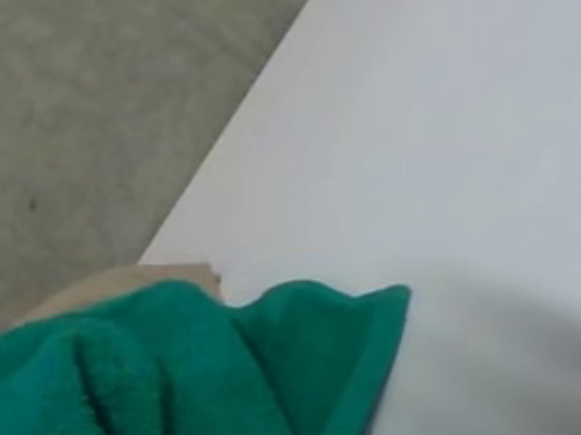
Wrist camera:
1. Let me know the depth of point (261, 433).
35 centimetres
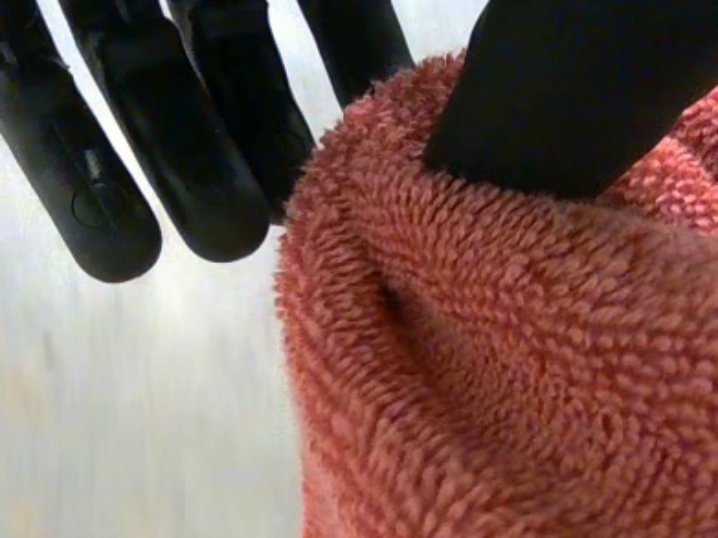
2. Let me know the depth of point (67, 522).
48 centimetres
